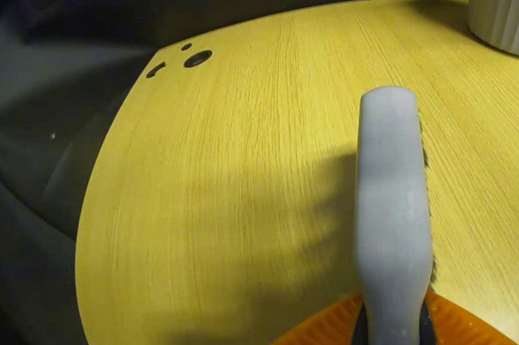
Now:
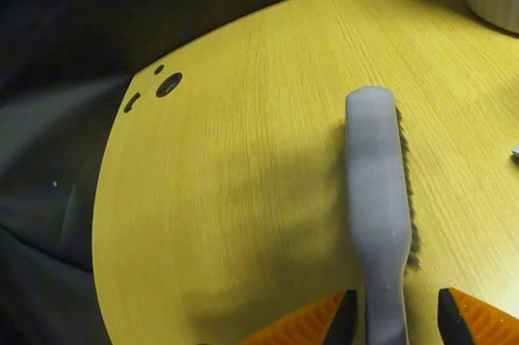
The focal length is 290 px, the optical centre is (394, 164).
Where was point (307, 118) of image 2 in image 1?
[330, 91]
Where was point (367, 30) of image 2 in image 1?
[384, 37]
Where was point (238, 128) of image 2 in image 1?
[268, 93]
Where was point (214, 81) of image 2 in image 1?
[246, 60]
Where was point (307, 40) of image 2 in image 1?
[333, 38]
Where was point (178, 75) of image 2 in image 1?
[208, 52]
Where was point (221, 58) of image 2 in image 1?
[254, 43]
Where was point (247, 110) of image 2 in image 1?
[278, 81]
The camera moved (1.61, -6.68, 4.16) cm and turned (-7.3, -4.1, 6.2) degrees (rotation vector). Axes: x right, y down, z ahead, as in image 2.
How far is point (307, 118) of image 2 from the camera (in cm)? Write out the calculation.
In image 1: (330, 91)
Lens distortion: too large to triangulate
Estimated depth ~ 22.3 cm
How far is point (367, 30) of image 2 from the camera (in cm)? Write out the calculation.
In image 1: (384, 37)
Lens distortion: too large to triangulate
Estimated depth ~ 27.5 cm
